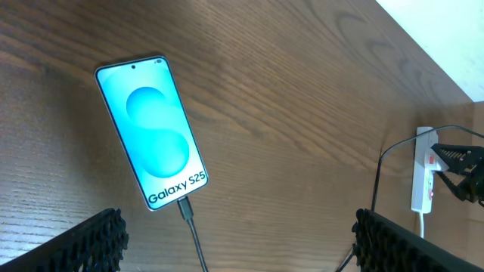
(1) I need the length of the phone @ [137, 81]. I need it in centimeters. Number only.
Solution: 14.4
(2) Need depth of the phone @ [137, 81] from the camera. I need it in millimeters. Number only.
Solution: 238
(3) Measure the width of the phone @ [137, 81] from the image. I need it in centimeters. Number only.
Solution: 6.7
